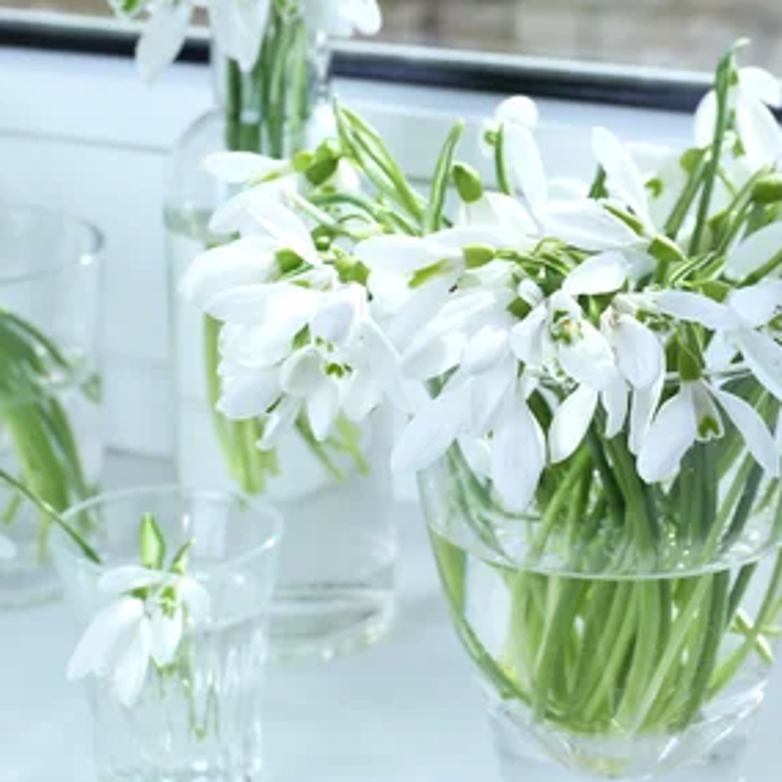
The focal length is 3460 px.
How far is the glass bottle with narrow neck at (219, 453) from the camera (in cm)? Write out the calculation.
Endpoints: (215, 49), (310, 655)
Actual size ≈ 16.5 cm
Size in pixels = √((310 - 215)² + (655 - 49)²) = 613 px
Distance = focal length × actual size / size in pixels = 3460 × 16.5 / 613 = 93.1 cm
